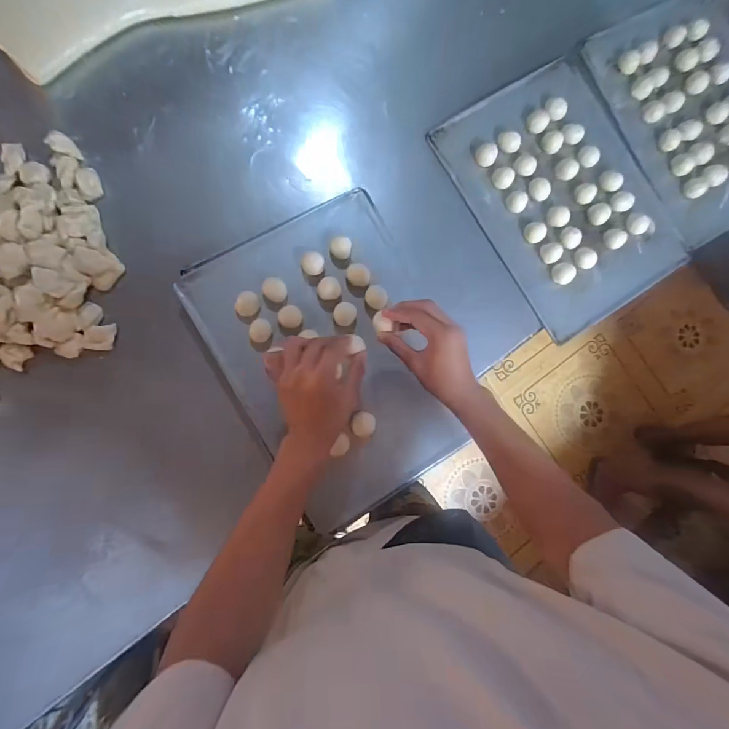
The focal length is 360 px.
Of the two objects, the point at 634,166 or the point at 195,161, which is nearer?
the point at 195,161

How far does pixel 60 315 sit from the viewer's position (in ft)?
1.723

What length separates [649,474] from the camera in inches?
58.33

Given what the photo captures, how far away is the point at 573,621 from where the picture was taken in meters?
0.268

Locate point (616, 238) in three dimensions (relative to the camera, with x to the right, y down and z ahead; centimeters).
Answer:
(46.7, -23.4, 66.2)

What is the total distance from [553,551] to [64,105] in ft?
3.134

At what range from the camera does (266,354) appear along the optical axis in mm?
551

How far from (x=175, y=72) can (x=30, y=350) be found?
508mm

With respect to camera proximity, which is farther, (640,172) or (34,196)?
(640,172)

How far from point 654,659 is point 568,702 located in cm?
6.3

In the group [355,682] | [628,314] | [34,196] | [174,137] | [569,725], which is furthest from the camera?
[628,314]

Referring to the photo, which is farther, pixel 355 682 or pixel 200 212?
pixel 200 212

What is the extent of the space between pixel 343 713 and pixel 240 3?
972mm

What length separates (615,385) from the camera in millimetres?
1685

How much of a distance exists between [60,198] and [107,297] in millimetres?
159

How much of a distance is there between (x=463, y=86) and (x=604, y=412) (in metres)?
1.417

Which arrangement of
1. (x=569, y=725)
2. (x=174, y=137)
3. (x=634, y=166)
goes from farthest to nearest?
(x=634, y=166) > (x=174, y=137) > (x=569, y=725)

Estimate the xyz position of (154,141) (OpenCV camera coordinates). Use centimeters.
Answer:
(-34.6, -36.9, 58.8)

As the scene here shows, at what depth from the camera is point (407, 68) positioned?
0.651 m

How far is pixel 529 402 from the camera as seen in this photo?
4.949 ft

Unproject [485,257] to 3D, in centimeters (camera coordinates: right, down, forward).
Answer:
(22.4, -19.7, 65.9)

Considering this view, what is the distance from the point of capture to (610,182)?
0.676 metres

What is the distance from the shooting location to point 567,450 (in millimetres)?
1500
